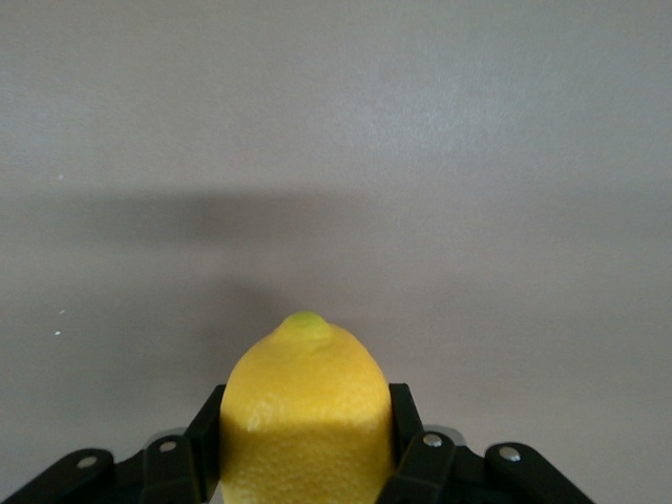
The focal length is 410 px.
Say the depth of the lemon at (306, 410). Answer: 12.5 cm
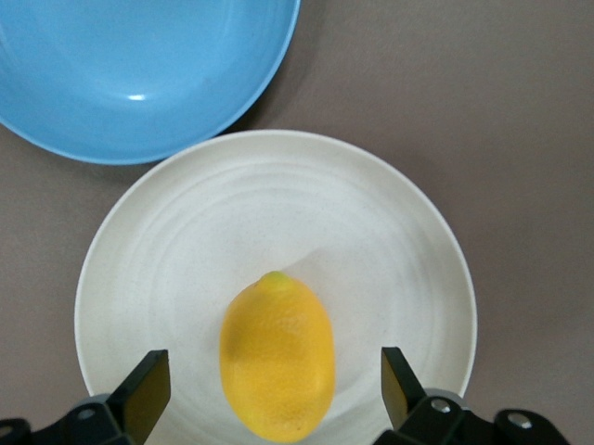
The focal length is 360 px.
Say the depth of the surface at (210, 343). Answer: 22.5 cm
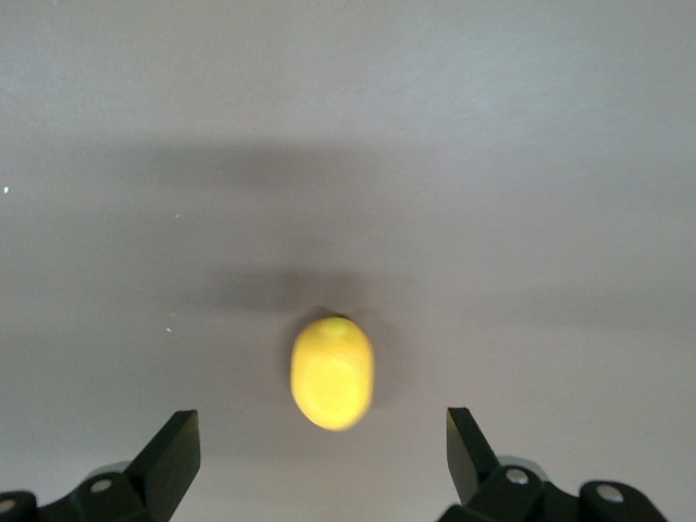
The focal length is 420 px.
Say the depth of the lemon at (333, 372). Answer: 28.8 cm
